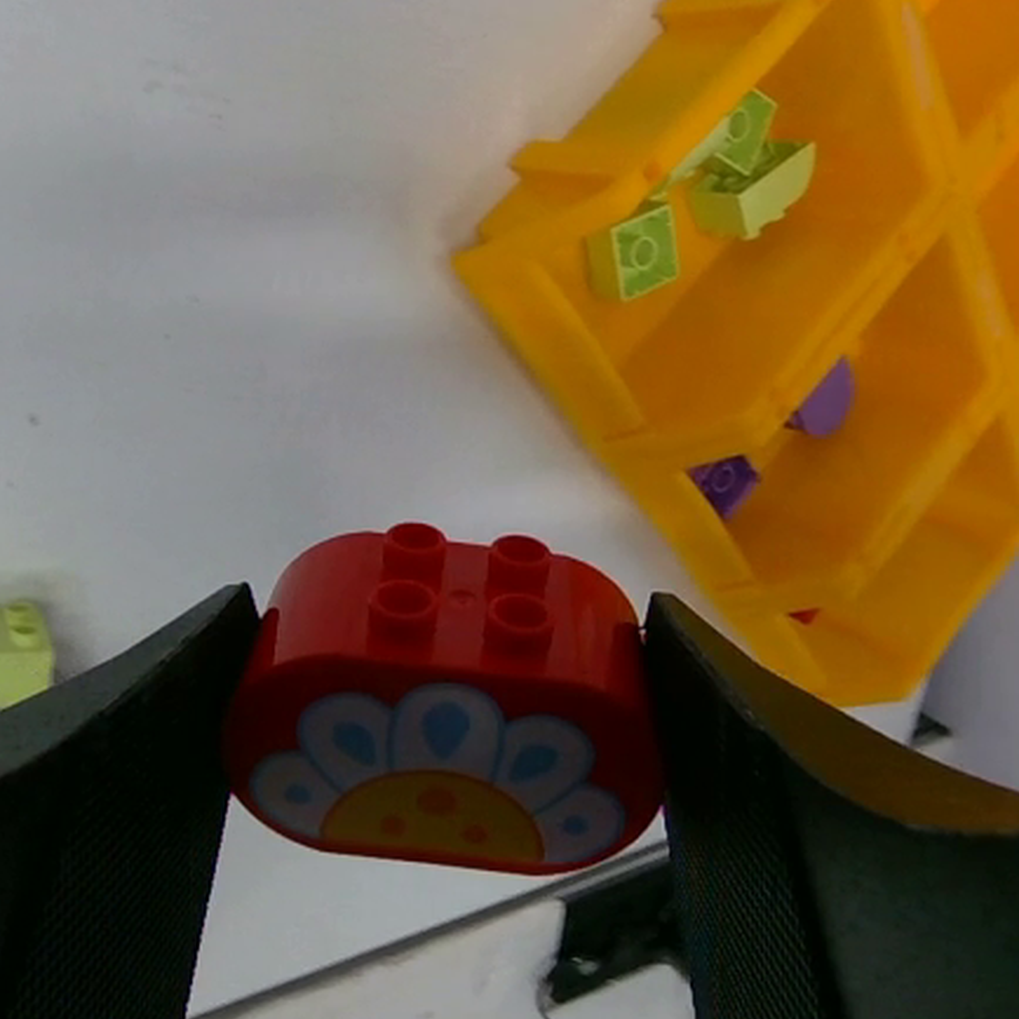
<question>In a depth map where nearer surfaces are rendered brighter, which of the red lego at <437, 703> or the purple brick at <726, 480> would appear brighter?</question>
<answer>the red lego</answer>
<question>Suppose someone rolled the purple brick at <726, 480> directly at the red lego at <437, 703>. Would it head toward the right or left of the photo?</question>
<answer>left</answer>
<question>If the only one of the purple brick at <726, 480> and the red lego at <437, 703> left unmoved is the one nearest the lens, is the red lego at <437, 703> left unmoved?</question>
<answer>yes</answer>
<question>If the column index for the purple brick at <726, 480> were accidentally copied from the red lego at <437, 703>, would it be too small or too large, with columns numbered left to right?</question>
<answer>too small</answer>
